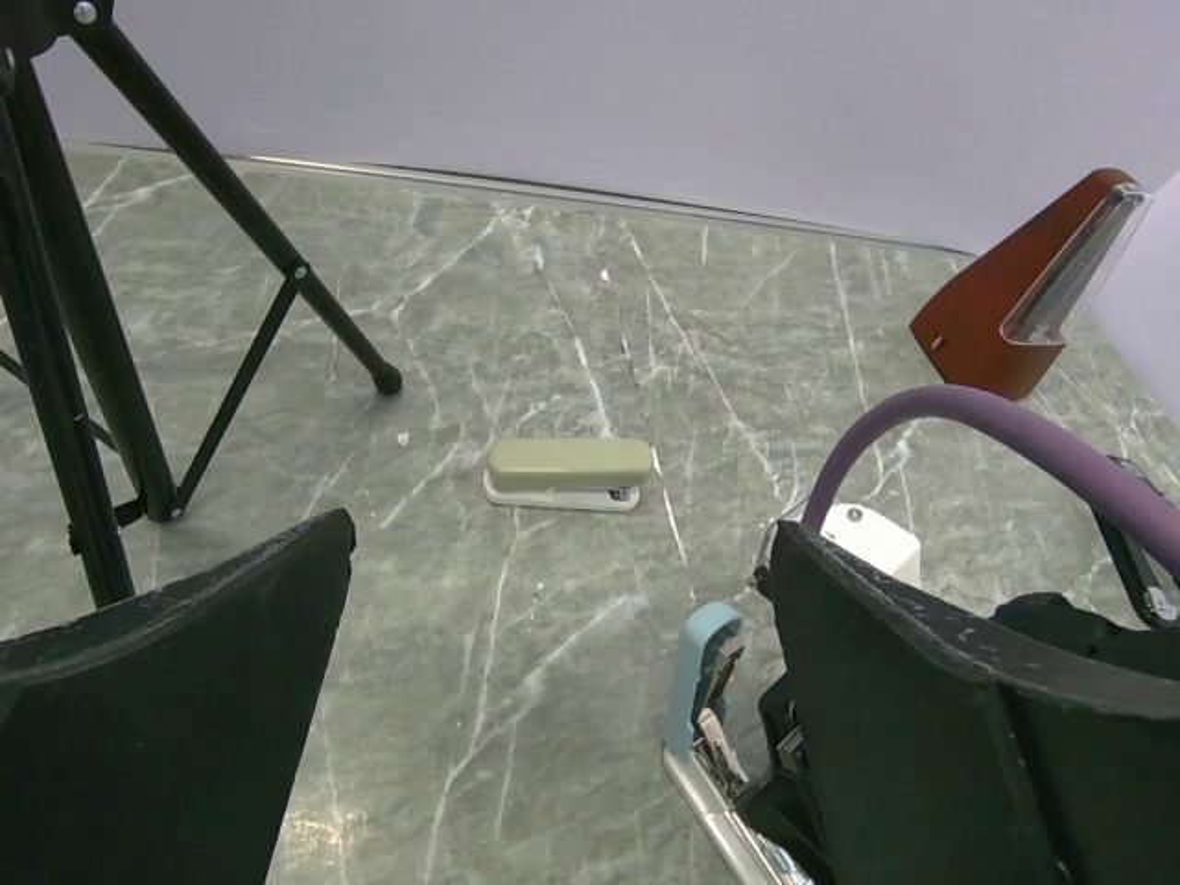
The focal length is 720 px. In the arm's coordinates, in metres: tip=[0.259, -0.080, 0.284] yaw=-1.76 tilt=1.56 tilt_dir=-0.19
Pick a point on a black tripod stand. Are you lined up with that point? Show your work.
Black tripod stand: pixel (34, 207)
Where the gripper would land if it went straight down: (422, 816)
Gap right in the image ≈ -0.164 m
Gap up in the image ≈ 0.119 m
Image right, in the arm's axes = (cos(yaw), sin(yaw)) = (cos(-1.76), sin(-1.76)) = (-0.188, -0.982)
Image up, in the arm's axes = (-sin(yaw), cos(yaw)) = (0.982, -0.188)
Move = gap right · image right + gap up · image up = -0.164 · (-0.188, -0.982) + 0.119 · (0.982, -0.188) = (0.148, 0.139) m
Goal = tip + move = (0.259, -0.080) + (0.148, 0.139) = (0.407, 0.059) m
Distance to move = √(0.148² + 0.139²) = 0.203 m
Lined up (within 0.02 m)? 0.203 ≥ 0.02, so no
